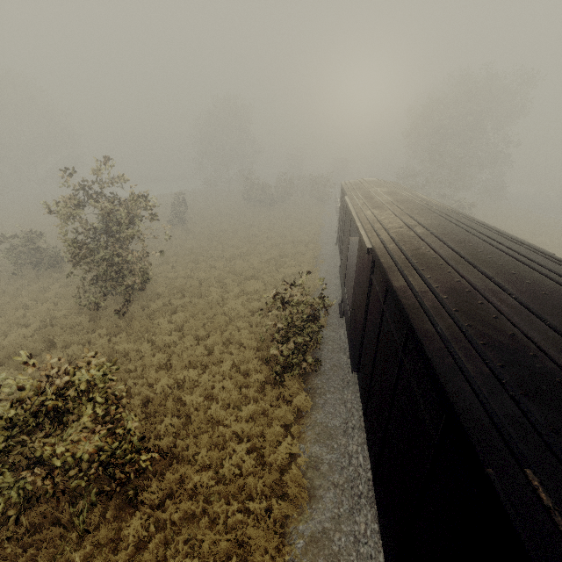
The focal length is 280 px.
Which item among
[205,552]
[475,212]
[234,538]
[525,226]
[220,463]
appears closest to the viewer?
[205,552]

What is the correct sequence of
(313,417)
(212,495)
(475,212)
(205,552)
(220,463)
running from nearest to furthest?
(205,552)
(212,495)
(220,463)
(313,417)
(475,212)

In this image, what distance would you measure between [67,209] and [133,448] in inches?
350

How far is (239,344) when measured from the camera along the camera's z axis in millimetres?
11797

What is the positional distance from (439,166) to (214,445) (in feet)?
104

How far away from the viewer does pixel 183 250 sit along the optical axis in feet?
72.7

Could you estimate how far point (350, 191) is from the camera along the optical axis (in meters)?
13.4

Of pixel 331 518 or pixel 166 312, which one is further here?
pixel 166 312

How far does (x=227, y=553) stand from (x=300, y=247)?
18.4m

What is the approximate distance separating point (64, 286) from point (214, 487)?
51.6 ft

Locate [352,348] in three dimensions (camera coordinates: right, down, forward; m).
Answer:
(2.17, 2.04, 8.53)

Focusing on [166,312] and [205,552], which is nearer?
[205,552]

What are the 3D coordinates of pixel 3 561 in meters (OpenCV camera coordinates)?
(-5.35, 5.42, 5.43)

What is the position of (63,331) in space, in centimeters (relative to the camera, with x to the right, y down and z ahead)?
(-938, 218, 1213)

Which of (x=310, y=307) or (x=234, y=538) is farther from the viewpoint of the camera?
(x=310, y=307)

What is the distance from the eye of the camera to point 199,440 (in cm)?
732

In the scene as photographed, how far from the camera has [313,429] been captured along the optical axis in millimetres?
7676

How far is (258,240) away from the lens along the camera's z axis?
79.0 ft

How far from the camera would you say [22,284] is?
54.6 feet
